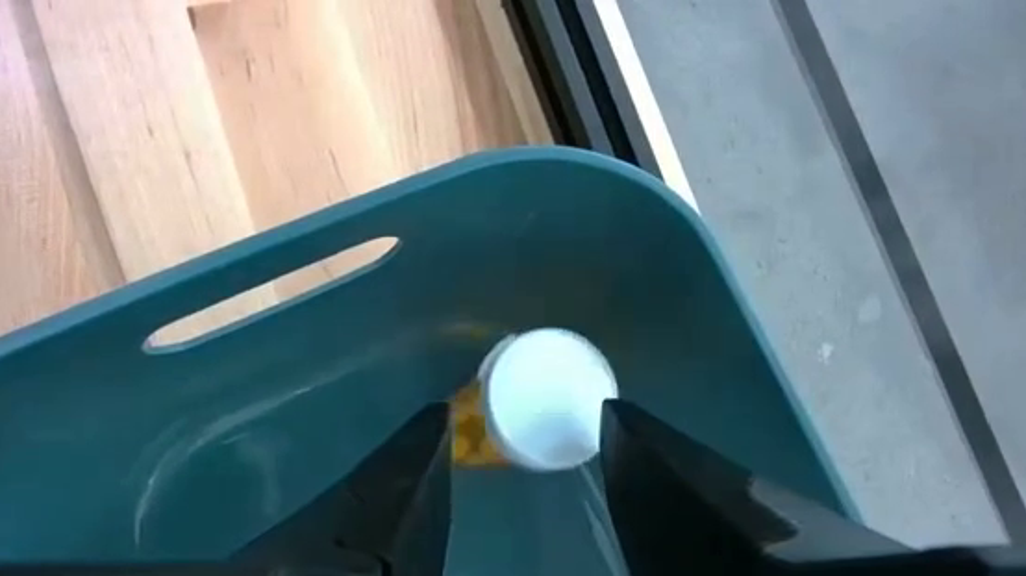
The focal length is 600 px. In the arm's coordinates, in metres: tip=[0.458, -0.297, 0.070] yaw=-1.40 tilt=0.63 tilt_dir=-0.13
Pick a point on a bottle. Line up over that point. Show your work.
Bottle: pixel (545, 397)
Going straight down, the gripper lands at: (540, 431)
Offset right in the picture ≈ 0.001 m
Offset up in the picture ≈ 0.006 m
Picture right, in the arm's axes = (cos(yaw), sin(yaw)) = (cos(-1.40), sin(-1.40)) = (0.170, -0.985)
Picture up, in the arm's axes = (-sin(yaw), cos(yaw)) = (0.985, 0.170)
Move = offset right × picture right + offset up × picture up = 0.001 × (0.170, -0.985) + 0.006 × (0.985, 0.170) = (0.006, 0.000) m
New position = tip + move = (0.458, -0.297) + (0.006, 0.000) = (0.464, -0.297) m
Length of the move = √(0.006² + 0.000²) = 0.006 m
Lined up before the move (within 0.02 m)? 0.006 < 0.02, so yes
